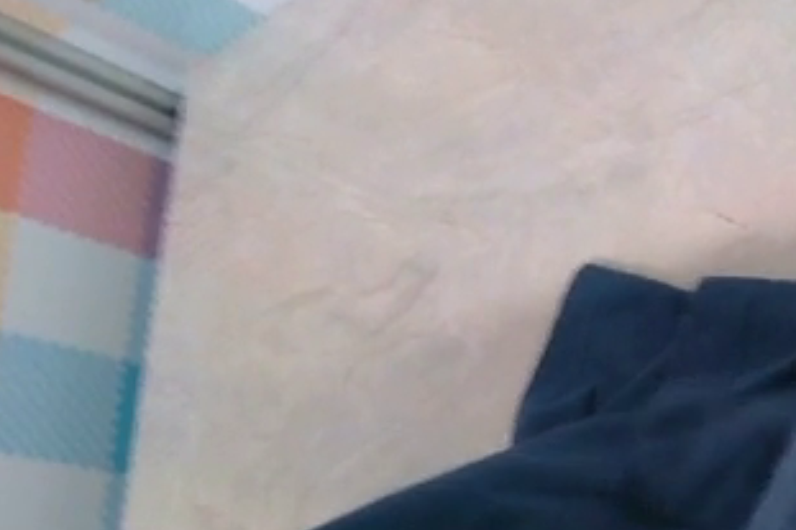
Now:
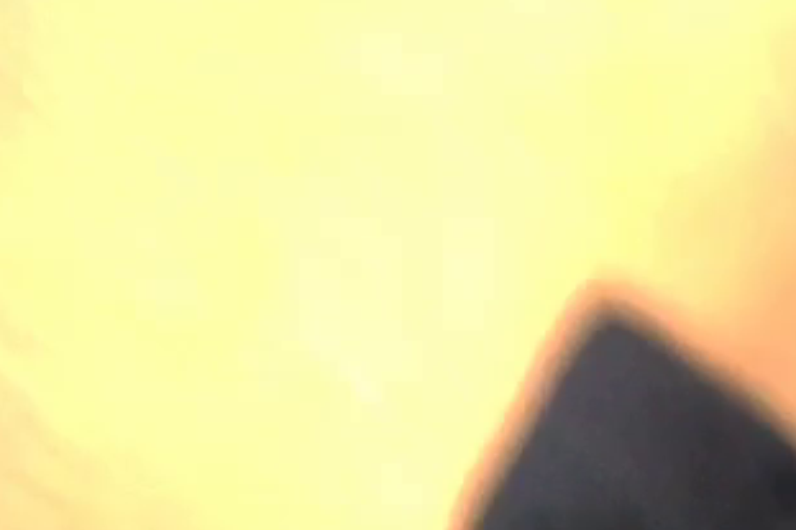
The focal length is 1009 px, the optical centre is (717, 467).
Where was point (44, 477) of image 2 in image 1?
[273, 425]
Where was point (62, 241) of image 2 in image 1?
[318, 281]
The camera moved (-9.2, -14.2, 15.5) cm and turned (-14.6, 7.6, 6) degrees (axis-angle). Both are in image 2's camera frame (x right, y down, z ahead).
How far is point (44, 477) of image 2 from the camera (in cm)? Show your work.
Same point in image 1: (273, 425)
Lens distortion: too large to triangulate
Estimated depth: about 38.3 cm
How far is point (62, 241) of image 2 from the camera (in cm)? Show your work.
Same point in image 1: (318, 281)
Lens distortion: too large to triangulate
Estimated depth: about 36.3 cm
